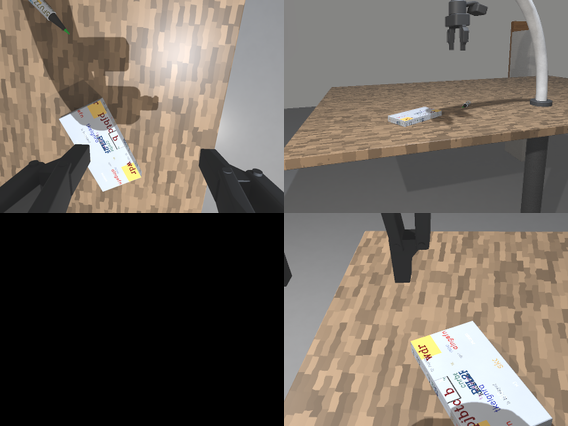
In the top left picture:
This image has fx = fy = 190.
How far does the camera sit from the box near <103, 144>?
36.7 centimetres
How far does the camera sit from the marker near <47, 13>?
31.0 centimetres
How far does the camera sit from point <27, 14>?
33.0 centimetres
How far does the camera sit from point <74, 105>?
37.0 centimetres
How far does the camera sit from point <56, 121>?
38.1 centimetres
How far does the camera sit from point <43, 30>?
33.6 centimetres
